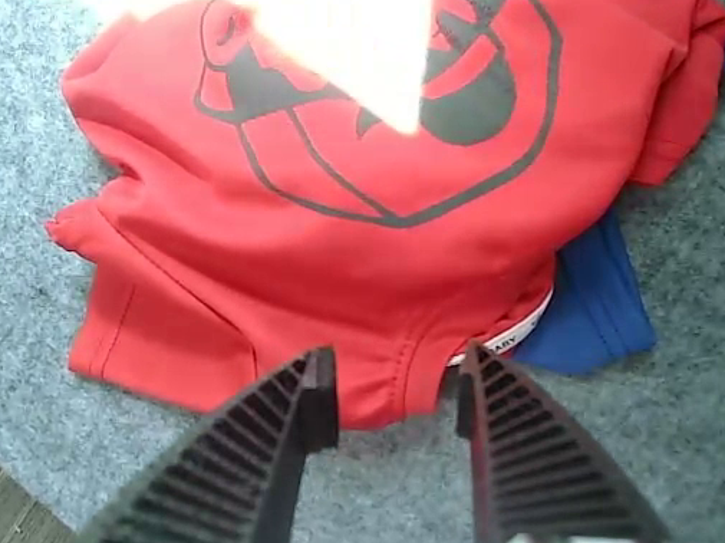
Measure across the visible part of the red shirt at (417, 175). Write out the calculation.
Real size: about 20.2 cm
Opposite edges: (90, 138), (612, 198)
Size in pixels = sqrt((612 - 90)^2 + (198 - 138)^2) = 525 px
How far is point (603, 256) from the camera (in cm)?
25.7
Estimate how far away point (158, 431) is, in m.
0.29
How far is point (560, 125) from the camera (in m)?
0.22
